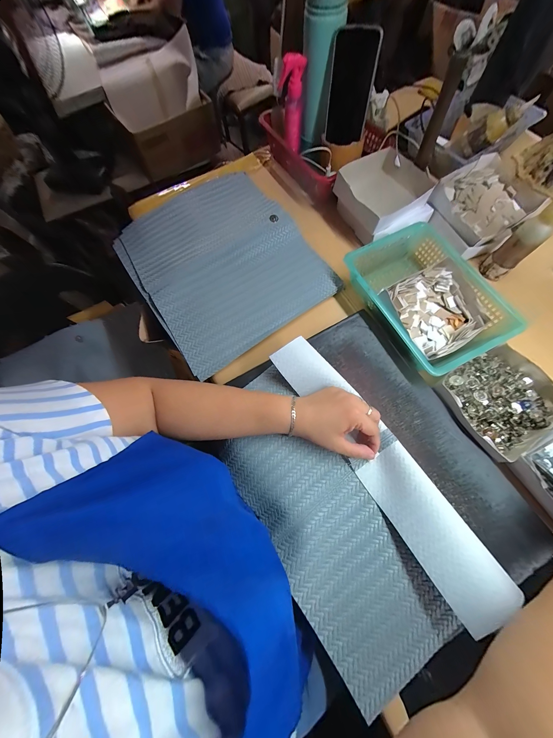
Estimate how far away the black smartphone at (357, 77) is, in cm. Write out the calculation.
Opposite edges: (361, 24), (339, 146)
True span parallel to the image plane ≈ 22.7 cm
Apparent span = √((361 − 339)² + (146 − 24)²) = 124 px
Focal length ≈ 250 px
Distance = focal length × true span ÷ apparent span = 250 × 22.7 ÷ 124 = 45.8 cm
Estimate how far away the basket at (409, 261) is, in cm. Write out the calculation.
Opposite edges: (385, 237), (480, 355)
True span parallel to the image plane ≈ 25.7 cm
Apparent span = √((480 − 385)² + (355 − 237)²) = 151 px
Distance = focal length × true span ÷ apparent span = 250 × 25.7 ÷ 151 = 42.5 cm
